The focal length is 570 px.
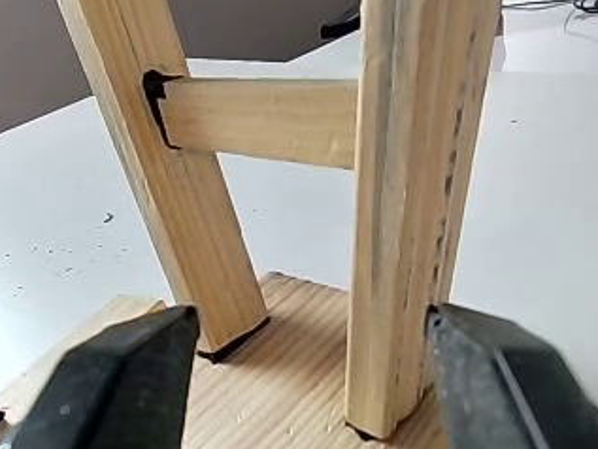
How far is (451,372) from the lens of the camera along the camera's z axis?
0.09 m

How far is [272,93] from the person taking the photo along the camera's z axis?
183 mm

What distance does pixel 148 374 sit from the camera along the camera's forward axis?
8.0 cm

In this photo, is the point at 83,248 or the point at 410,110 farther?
the point at 83,248

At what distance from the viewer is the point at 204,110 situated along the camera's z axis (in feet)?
0.70

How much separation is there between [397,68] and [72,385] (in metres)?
0.10

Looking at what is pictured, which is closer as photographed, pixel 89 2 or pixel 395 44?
pixel 395 44

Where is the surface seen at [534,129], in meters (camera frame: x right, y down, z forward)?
(0.175, -0.070, 0.425)

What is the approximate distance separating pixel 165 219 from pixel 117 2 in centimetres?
8.1

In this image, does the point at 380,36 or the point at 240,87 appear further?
the point at 240,87

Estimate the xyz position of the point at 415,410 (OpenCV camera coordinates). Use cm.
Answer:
(4.2, 6.6, 19.7)

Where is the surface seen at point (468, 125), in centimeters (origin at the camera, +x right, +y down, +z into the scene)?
(4.5, -2.6, 15.3)

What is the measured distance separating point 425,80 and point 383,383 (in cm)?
9.5

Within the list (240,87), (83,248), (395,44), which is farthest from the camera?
(83,248)

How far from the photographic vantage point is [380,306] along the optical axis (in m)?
0.17

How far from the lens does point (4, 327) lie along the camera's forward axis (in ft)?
1.22

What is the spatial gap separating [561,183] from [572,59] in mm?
242

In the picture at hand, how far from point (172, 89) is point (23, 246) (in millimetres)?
317

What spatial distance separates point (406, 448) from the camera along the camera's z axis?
18.6cm

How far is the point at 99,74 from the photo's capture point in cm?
23.0

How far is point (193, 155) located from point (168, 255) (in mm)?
44

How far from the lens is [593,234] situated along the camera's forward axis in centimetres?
29.4

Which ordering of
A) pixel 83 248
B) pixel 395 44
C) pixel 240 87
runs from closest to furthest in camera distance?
pixel 395 44
pixel 240 87
pixel 83 248
